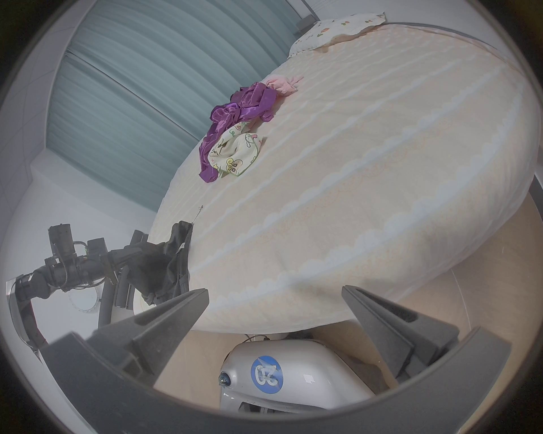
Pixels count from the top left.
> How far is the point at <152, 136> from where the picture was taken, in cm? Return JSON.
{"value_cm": 130.3}
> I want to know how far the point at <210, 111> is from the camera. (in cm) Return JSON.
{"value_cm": 127.7}
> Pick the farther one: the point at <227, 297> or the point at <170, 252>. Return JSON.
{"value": "point at <170, 252>"}
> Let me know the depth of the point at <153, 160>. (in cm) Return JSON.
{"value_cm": 152.6}
